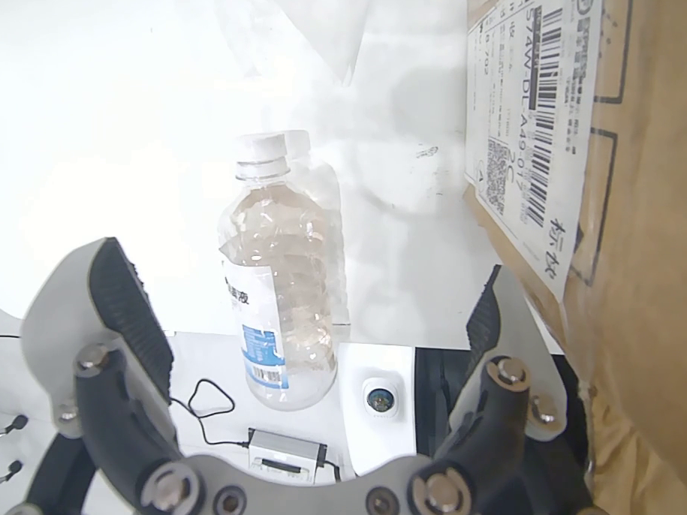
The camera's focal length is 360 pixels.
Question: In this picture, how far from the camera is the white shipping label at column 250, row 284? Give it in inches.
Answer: Around 8.1 in.

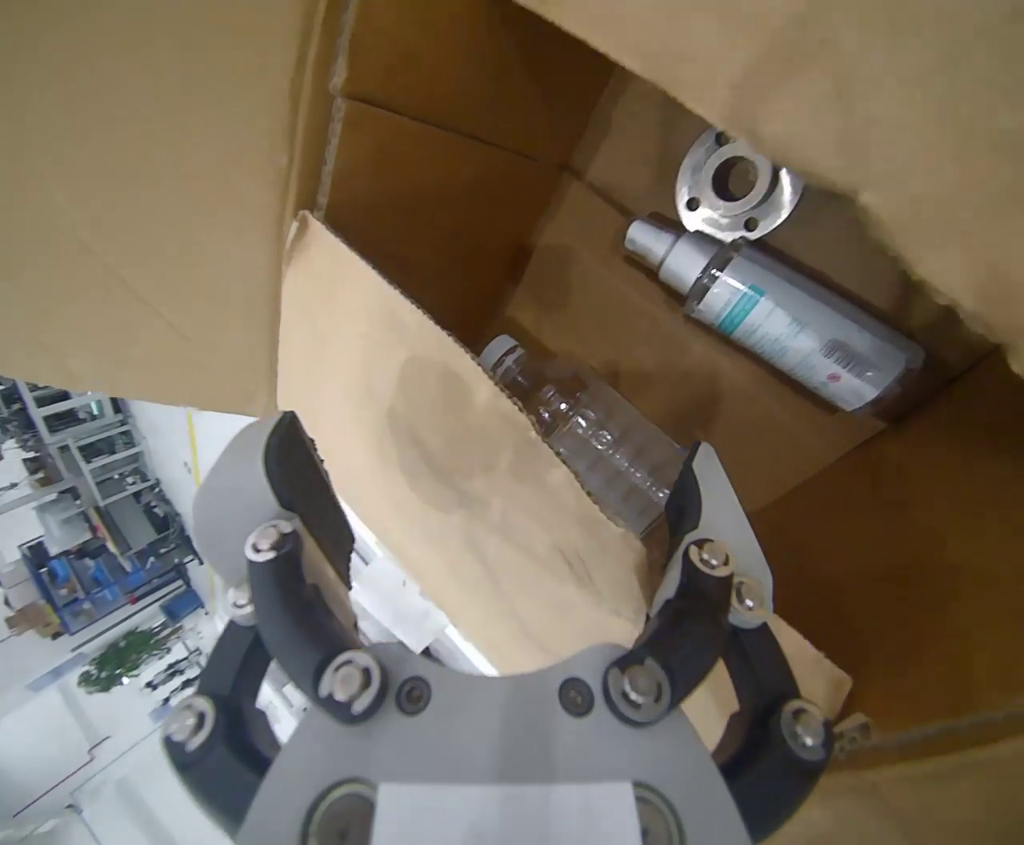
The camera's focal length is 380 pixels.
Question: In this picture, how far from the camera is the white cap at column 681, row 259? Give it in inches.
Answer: Around 7.2 in.

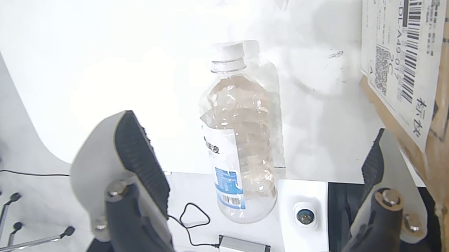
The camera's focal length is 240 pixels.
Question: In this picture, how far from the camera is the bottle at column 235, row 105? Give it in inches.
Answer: Around 8.7 in.

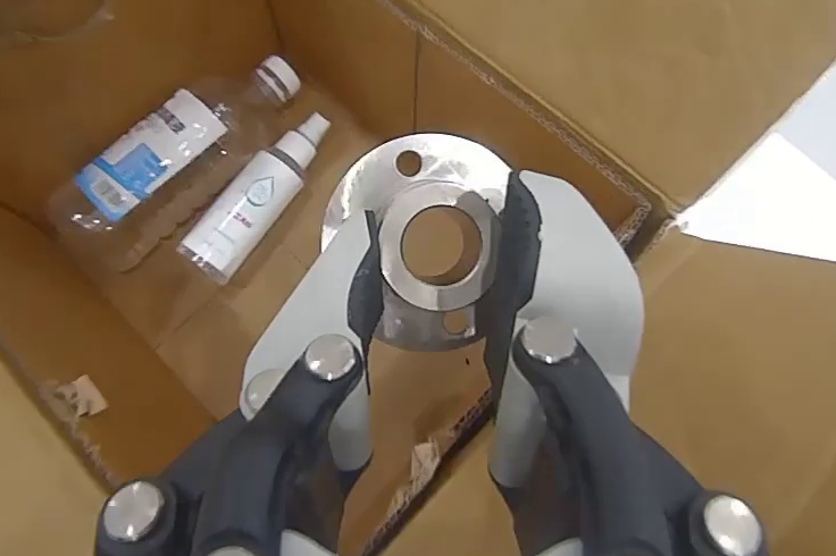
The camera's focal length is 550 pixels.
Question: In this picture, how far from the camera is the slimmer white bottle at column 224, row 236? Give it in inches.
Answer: Around 13.8 in.

